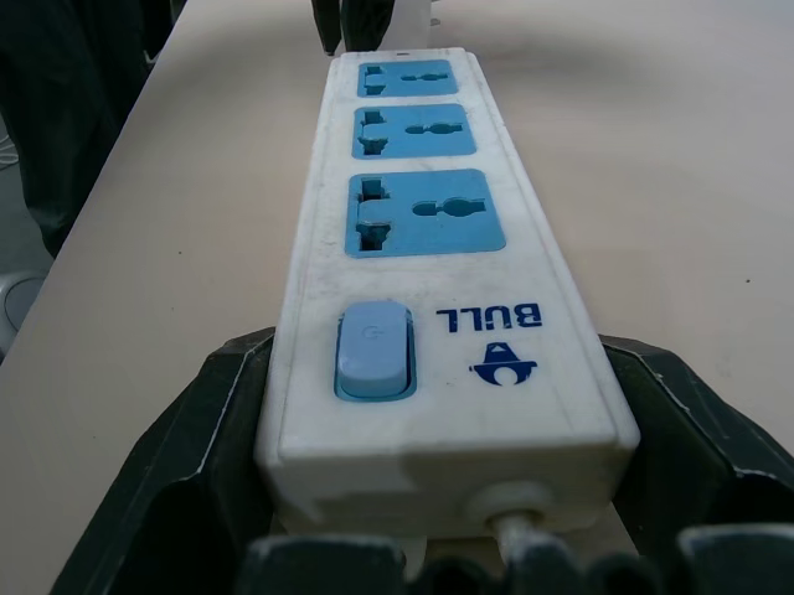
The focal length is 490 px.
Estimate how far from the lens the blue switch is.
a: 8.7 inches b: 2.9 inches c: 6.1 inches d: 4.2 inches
b
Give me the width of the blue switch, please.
0.4 inches
